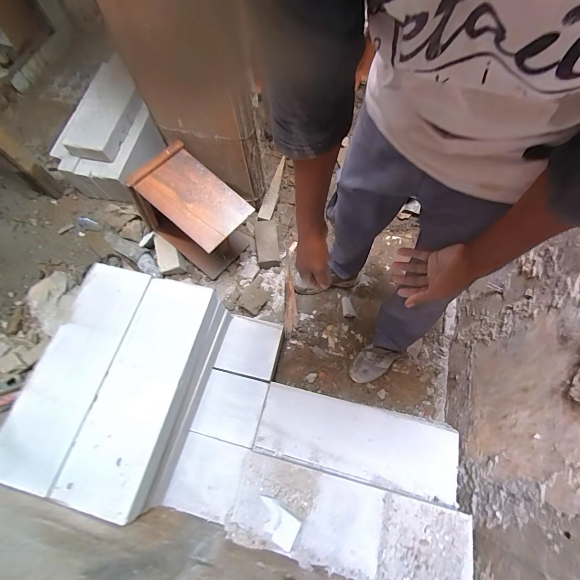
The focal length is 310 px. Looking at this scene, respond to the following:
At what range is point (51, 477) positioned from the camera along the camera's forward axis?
707 millimetres

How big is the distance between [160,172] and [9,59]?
1612 mm

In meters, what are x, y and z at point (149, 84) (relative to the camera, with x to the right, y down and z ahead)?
(-0.394, -0.574, 0.854)

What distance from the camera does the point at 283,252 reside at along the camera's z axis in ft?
4.319

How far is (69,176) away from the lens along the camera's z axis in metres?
1.456

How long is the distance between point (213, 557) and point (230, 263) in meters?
0.940

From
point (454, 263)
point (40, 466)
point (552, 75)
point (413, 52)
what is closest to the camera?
point (552, 75)

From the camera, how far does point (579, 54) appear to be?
0.195m

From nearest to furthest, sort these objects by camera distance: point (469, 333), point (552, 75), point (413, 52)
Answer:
point (552, 75), point (413, 52), point (469, 333)

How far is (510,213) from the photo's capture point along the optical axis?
1.426 feet

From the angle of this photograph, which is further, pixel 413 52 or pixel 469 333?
pixel 469 333

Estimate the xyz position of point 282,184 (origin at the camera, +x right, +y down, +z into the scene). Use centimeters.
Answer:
(-3.7, -49.2, 142.5)

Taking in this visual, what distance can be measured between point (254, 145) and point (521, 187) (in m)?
0.895

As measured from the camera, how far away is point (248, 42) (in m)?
0.862

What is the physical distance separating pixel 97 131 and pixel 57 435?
1.171 m

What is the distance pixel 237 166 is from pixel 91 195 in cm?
84.0

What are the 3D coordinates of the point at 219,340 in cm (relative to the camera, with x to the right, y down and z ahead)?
(-23.7, 17.0, 102.7)

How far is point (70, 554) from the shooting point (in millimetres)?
541

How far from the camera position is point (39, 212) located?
4.864ft

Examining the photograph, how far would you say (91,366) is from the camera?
811mm

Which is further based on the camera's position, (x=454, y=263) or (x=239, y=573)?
(x=239, y=573)

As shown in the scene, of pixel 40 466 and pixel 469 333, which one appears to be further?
pixel 469 333

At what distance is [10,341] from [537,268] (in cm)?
179.0
